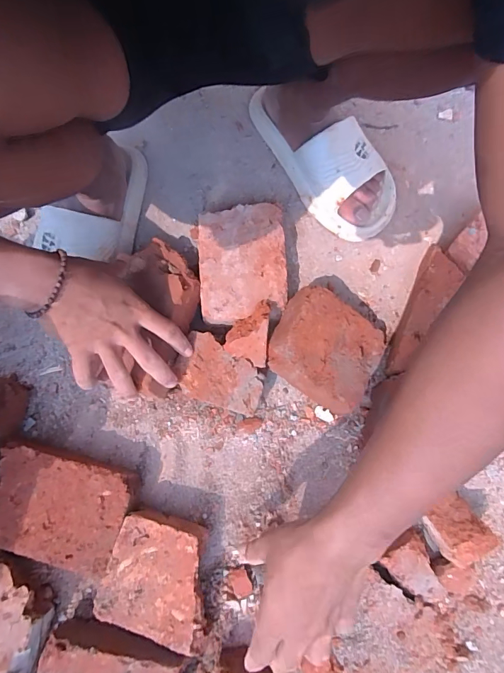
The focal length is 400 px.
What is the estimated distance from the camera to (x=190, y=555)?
0.411 metres

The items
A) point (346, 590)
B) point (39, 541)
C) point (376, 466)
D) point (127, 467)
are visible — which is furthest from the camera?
point (127, 467)

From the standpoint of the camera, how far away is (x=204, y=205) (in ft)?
1.899

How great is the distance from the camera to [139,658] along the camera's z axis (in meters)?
0.382

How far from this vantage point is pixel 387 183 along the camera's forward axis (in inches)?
21.51

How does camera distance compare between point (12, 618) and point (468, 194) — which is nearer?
point (12, 618)

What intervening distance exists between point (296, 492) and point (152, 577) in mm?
180

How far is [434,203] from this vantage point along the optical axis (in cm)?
56.9

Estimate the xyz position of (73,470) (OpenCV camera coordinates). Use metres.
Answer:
(-0.190, 0.143, 0.427)

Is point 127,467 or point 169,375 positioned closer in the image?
point 169,375

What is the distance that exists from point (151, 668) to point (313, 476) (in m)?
0.246

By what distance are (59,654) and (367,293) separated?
522 mm

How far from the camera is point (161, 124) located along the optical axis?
591mm

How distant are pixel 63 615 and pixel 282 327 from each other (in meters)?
0.394

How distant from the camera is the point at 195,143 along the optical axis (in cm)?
59.8

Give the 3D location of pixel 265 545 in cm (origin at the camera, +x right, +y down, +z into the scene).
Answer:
(1.2, 18.5, 35.3)

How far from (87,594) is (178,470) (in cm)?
16.1

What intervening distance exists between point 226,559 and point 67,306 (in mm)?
325

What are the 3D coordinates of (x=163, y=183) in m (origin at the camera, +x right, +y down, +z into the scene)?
(-0.127, -0.220, 0.576)

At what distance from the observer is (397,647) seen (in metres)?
0.390

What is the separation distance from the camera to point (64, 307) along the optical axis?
36.7 cm

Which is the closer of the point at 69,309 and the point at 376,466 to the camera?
the point at 376,466

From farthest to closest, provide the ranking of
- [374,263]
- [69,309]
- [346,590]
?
[374,263], [69,309], [346,590]
